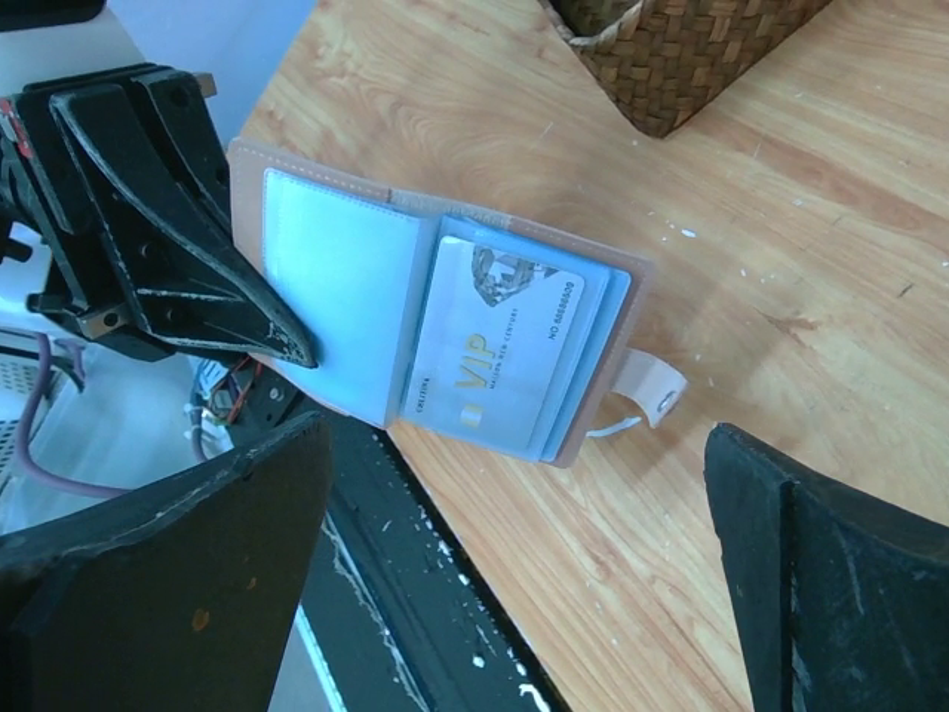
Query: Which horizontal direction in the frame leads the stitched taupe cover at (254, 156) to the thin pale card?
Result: Right
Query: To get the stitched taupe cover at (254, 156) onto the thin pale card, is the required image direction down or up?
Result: Down
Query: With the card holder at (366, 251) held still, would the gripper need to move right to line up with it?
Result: No
